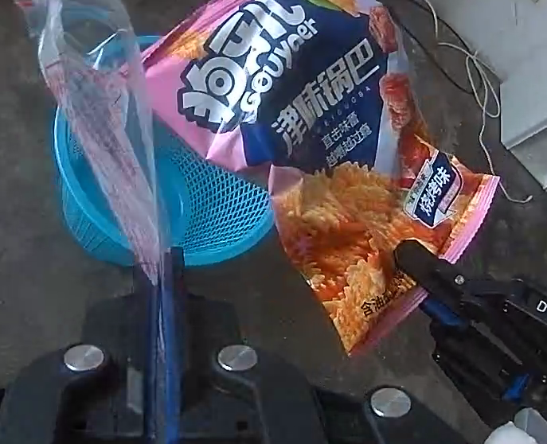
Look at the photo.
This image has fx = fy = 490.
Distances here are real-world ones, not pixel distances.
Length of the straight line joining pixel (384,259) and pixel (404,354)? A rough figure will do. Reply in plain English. Best guess: 0.65 metres.
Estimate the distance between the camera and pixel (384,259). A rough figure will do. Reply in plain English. Maybe 0.27 metres.
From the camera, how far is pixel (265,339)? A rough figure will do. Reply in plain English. That's 0.71 metres.
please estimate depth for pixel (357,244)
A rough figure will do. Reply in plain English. It's roughly 0.26 metres from the lens.
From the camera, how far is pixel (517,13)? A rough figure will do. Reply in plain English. 1.18 metres or so.
